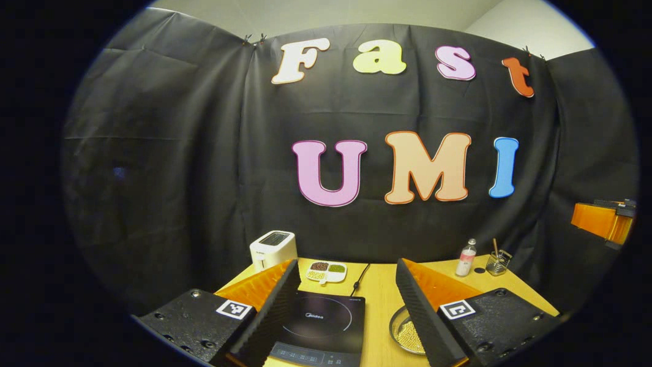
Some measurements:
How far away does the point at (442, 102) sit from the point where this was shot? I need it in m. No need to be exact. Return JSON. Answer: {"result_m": 0.62}
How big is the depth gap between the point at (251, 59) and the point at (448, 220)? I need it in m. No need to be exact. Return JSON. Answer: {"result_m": 0.12}
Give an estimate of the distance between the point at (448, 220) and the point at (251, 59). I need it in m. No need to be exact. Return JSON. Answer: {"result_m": 1.33}
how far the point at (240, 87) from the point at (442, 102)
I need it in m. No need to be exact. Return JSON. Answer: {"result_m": 0.96}
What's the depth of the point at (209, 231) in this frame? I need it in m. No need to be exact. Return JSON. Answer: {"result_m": 0.73}
